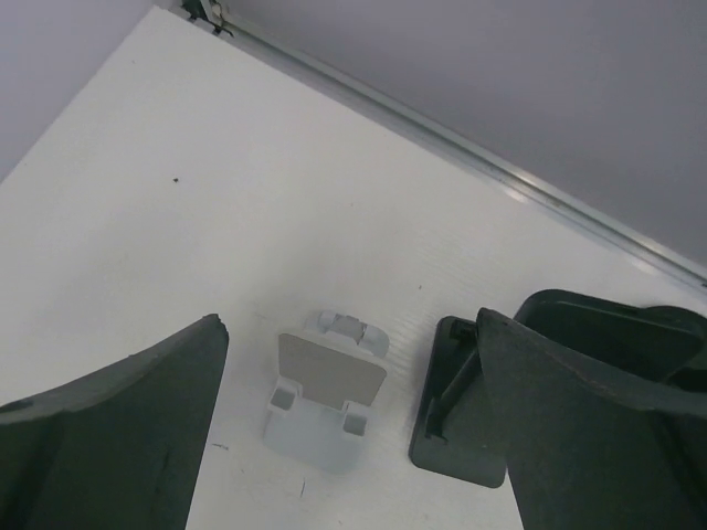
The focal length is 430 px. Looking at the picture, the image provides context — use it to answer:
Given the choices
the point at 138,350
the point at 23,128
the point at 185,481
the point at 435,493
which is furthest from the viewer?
the point at 23,128

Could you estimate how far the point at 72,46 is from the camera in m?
0.36

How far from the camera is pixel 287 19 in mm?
418

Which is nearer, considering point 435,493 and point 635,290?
point 435,493

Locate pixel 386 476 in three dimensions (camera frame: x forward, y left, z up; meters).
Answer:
(0.318, -0.023, -0.152)

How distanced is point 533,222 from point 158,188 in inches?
12.70

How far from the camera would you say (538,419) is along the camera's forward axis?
0.10 m

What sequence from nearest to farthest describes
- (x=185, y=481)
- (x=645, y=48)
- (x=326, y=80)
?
(x=185, y=481)
(x=645, y=48)
(x=326, y=80)

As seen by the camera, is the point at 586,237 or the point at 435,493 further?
the point at 586,237

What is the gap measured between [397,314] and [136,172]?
0.26 m

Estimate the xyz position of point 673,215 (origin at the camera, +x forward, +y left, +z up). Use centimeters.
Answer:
(36.0, -26.9, 4.7)

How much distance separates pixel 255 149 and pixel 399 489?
301mm

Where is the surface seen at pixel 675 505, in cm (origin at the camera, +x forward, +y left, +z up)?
(6.2, -4.6, -3.4)

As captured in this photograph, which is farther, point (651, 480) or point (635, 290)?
point (635, 290)

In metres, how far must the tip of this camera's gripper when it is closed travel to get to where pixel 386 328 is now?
0.20

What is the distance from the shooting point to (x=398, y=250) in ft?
1.18

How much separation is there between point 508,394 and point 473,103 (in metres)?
0.32

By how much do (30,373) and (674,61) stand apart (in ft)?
1.64

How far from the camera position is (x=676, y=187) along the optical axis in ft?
1.09

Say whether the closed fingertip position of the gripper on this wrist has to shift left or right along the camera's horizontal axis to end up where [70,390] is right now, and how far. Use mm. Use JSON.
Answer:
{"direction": "left", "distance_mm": 55}

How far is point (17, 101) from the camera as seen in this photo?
13.65 inches

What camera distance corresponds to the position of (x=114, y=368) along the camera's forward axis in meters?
0.10

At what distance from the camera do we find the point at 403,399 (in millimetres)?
331

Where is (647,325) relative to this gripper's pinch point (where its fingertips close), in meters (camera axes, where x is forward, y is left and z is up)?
(0.019, -0.117, -0.004)

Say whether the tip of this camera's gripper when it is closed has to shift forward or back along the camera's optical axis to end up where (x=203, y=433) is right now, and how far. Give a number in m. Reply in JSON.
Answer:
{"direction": "back", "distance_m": 0.022}

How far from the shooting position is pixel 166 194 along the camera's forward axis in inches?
14.57

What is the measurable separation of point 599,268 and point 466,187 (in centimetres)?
12.8
